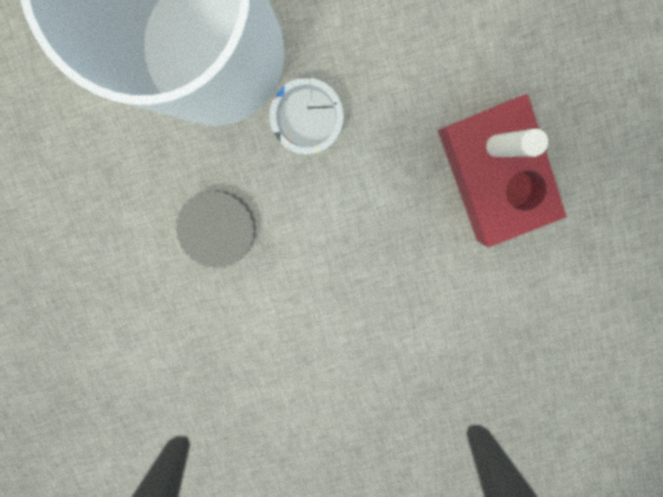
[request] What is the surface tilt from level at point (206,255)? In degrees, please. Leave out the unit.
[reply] 0
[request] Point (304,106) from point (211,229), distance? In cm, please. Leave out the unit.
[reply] 9.7
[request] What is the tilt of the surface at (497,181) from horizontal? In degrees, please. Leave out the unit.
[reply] 0
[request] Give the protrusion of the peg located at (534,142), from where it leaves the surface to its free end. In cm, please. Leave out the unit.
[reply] 5.1
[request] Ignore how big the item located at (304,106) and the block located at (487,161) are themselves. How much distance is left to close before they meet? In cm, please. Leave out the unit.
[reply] 6.0
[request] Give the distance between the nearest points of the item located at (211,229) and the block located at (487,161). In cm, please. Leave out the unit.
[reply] 12.9
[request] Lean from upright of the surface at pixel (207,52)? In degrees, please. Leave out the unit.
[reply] 90
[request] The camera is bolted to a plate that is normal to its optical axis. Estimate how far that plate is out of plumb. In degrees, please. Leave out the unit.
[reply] 79
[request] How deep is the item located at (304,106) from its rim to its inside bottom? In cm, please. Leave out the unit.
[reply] 1.5
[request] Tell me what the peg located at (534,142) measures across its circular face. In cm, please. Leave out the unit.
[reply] 1.2
